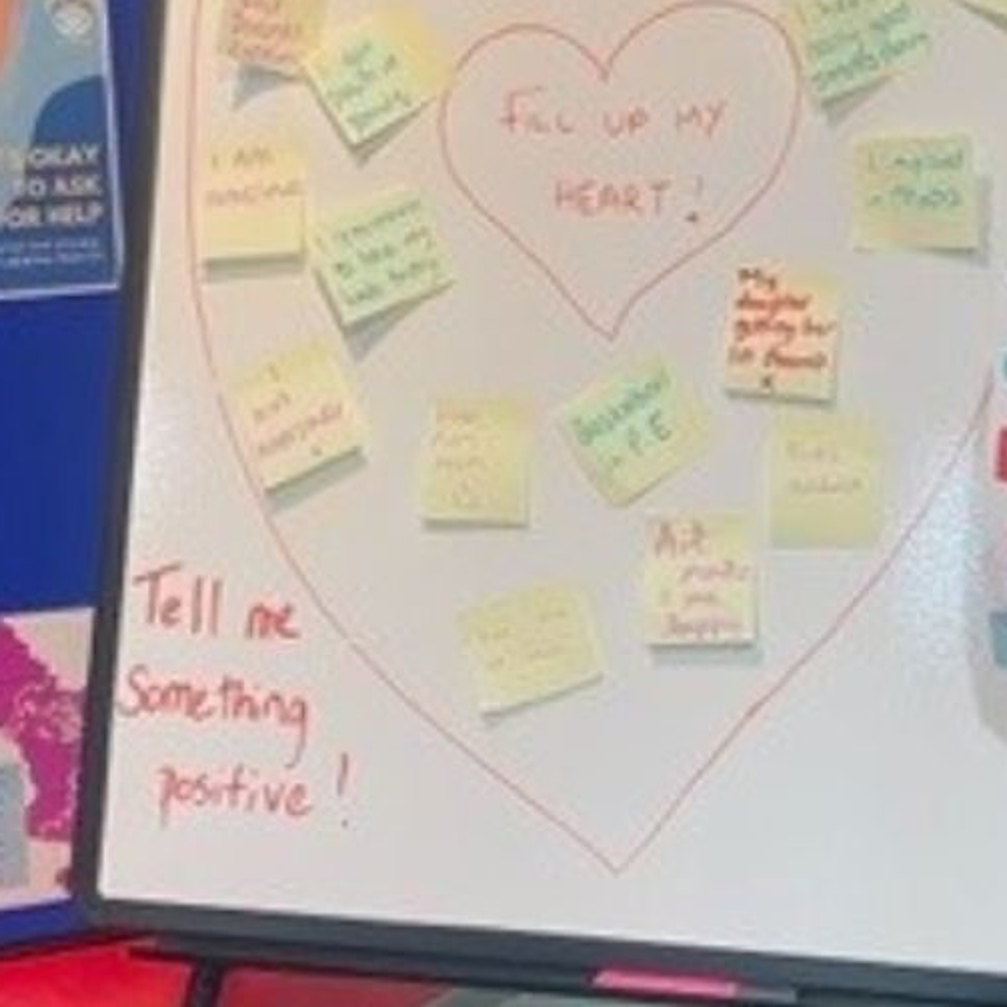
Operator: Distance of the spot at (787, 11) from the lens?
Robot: 1.74 metres
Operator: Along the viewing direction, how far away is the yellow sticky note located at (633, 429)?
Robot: 1.75 metres
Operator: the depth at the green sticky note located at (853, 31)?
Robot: 1.73 metres
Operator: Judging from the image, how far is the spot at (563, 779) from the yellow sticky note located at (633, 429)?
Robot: 0.20 metres
